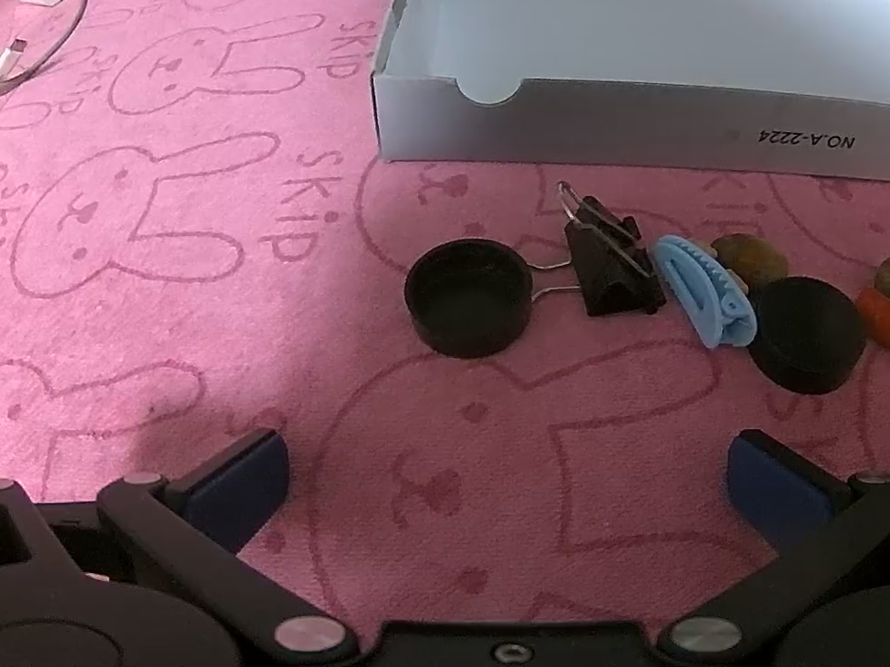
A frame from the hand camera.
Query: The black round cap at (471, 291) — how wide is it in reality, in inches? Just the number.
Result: 1.3
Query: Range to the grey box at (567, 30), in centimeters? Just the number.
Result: 29.3
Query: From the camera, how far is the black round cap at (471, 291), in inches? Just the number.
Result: 7.1
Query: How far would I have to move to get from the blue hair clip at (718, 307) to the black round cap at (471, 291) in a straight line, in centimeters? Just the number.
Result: 6.5
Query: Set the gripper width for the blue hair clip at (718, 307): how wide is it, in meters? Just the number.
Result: 0.016
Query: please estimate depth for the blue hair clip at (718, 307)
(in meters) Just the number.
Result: 0.169
